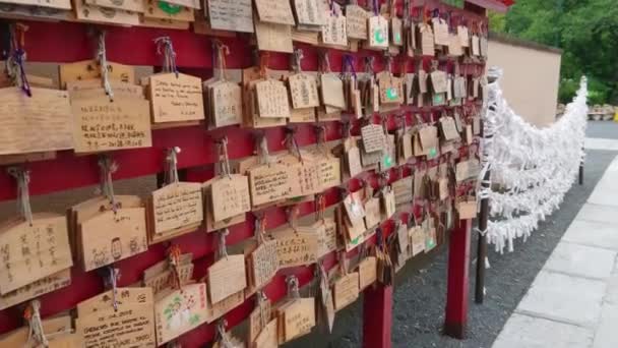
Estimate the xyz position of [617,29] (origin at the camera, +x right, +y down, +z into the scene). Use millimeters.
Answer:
(11955, -5613, 20422)

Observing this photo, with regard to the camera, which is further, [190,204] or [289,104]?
[289,104]

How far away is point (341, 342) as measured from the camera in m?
2.86

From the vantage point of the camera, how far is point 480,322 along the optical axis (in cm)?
308

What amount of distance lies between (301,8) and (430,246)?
1.43m

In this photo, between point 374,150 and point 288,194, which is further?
point 374,150

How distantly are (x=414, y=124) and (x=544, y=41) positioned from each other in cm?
2199

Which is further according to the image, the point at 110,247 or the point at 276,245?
the point at 276,245

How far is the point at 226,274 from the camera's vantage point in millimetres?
1229

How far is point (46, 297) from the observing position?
91 centimetres

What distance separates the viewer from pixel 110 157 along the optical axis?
975mm

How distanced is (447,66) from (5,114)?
2.03 meters

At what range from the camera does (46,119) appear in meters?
0.79

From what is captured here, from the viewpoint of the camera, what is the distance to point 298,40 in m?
1.36

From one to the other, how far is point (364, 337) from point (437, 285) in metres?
1.65

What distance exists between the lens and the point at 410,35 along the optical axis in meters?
1.94

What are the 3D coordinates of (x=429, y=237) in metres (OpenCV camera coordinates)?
(0.54, 0.28, 2.36)

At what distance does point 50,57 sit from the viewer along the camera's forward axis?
2.83ft

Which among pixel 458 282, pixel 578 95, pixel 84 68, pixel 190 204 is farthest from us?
pixel 578 95

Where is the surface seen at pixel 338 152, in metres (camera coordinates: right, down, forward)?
(0.09, -0.07, 1.64)

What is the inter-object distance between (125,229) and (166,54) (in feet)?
1.15

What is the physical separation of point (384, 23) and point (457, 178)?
106 cm

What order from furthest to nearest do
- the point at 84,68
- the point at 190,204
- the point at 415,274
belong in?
the point at 415,274 → the point at 190,204 → the point at 84,68
